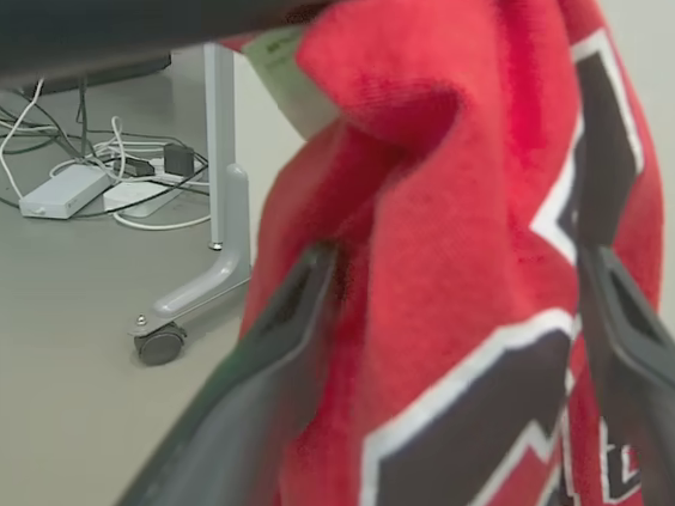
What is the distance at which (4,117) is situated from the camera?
167.6 cm

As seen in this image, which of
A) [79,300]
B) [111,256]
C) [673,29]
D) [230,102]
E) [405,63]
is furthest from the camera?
[111,256]

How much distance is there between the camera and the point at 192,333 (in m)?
0.959

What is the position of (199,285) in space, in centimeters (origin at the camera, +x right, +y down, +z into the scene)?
(-19.9, 4.7, 93.2)

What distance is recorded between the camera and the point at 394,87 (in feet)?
0.291

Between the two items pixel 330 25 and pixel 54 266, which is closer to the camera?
pixel 330 25

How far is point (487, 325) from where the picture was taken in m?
0.088

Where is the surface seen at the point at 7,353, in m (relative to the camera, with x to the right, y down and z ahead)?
(-0.448, 0.138, 0.916)

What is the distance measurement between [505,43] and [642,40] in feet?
1.619

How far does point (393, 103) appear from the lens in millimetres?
90

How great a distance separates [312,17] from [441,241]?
0.041 m

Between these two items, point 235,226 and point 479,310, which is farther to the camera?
point 235,226

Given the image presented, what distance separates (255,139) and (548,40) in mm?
799

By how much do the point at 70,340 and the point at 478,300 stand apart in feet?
3.120

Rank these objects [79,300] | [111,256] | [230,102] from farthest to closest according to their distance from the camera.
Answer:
[111,256] → [79,300] → [230,102]

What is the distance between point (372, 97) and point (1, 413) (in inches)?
34.13

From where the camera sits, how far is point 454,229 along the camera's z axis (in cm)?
8.8

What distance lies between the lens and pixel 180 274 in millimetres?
1100

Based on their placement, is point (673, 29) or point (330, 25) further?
point (673, 29)

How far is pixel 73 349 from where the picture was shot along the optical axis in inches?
36.41

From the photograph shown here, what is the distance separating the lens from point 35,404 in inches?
32.79

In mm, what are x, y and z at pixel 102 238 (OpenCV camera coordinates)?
(-425, -28, 1190)

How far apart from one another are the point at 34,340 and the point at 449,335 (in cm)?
96.9
